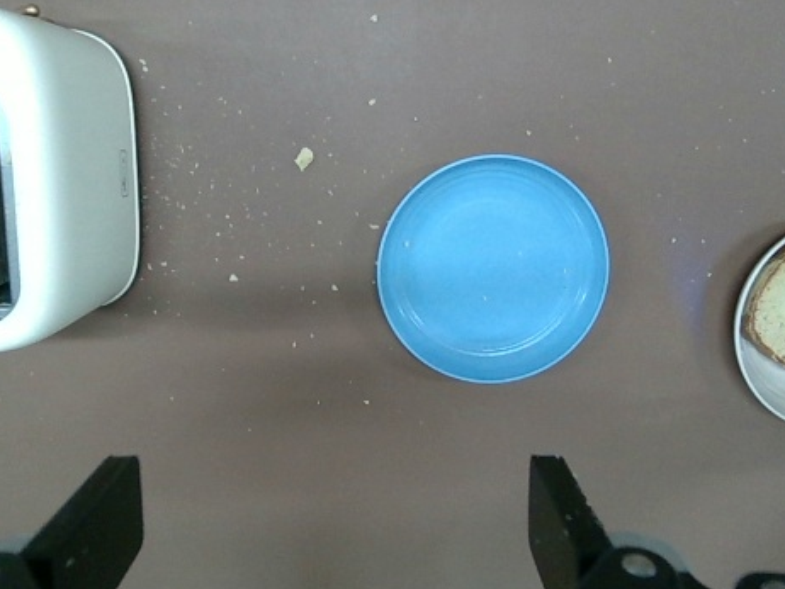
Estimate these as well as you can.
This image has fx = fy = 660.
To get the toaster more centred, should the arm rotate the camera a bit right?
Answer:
No.
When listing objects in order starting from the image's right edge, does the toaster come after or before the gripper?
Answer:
After.
